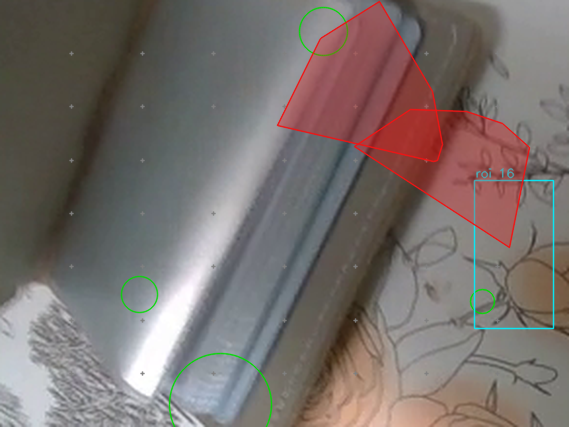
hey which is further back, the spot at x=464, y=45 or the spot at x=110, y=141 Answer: I'd go with the spot at x=110, y=141.
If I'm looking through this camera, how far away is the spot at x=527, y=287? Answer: It's about 5.5 inches away.
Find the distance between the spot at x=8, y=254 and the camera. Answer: Estimated at 6.8 inches.
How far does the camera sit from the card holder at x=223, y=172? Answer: Approximately 6.4 inches.
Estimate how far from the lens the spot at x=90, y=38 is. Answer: Maybe 6.3 inches.
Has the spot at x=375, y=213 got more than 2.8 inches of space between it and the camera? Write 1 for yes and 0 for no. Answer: 1
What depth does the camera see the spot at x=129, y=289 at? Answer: Maybe 6.8 inches.
